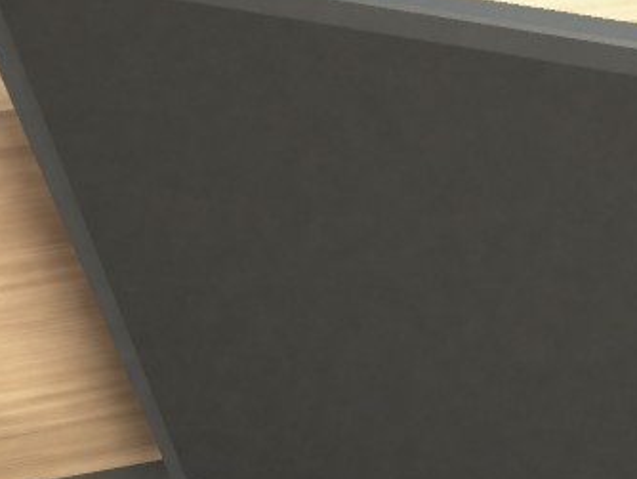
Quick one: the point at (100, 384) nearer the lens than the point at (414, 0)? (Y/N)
N
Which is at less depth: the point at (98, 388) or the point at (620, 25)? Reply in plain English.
The closer one is the point at (620, 25).
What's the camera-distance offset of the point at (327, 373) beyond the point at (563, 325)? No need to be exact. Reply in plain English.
7 centimetres, approximately.
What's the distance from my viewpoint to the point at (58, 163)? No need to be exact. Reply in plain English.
That's 34 centimetres.
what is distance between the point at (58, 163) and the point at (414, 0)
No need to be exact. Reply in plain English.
Roughly 14 centimetres in a straight line.
